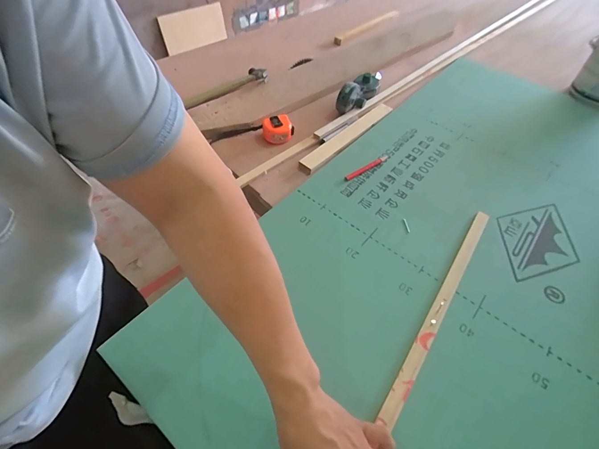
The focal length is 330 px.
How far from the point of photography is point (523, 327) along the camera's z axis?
49.6cm

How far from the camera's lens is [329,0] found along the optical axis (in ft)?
7.837

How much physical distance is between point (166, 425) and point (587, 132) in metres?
1.149

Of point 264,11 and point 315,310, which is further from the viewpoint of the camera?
point 264,11

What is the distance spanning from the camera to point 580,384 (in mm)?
453

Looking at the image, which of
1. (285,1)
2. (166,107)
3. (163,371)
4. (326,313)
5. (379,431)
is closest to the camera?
(166,107)

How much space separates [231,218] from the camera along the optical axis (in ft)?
0.949

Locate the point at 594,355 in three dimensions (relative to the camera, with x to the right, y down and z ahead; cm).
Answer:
(42.0, 18.7, 47.5)

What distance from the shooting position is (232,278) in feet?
0.982

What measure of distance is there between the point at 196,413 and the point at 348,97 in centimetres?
67.6

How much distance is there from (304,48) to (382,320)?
1278 millimetres

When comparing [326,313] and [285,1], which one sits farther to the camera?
[285,1]

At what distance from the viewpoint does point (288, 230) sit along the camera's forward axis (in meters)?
0.595

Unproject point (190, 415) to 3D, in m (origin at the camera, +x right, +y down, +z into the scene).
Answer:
(-0.132, 0.230, 0.402)

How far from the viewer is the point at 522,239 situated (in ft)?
2.003

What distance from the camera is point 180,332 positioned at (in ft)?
1.488

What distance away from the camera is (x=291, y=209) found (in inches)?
24.18

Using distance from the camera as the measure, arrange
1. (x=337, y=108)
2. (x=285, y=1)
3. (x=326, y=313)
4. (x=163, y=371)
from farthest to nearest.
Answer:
(x=285, y=1) > (x=337, y=108) > (x=326, y=313) > (x=163, y=371)

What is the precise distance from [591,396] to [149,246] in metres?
1.427

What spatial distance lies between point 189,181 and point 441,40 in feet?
4.900

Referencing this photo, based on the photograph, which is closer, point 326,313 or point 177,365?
point 177,365

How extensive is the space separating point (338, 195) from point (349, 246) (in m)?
0.119

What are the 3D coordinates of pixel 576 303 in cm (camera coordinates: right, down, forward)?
(43.9, 12.5, 52.9)
